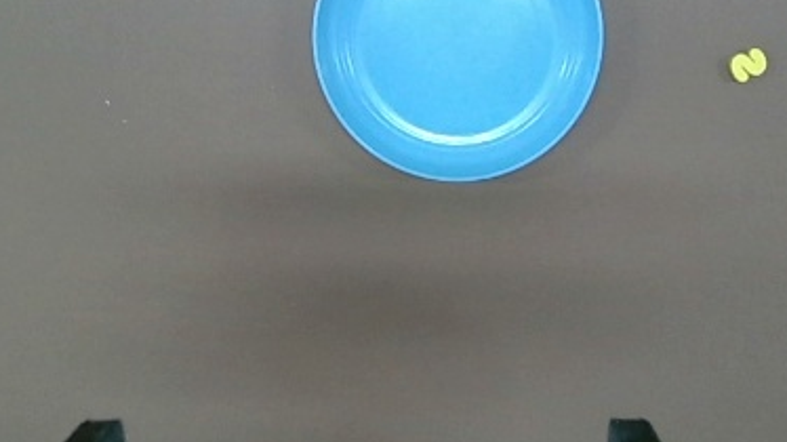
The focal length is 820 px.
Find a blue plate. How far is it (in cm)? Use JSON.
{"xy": [459, 9], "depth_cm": 56.8}
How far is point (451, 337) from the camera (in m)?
0.61
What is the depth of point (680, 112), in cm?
58.5
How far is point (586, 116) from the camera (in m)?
0.59
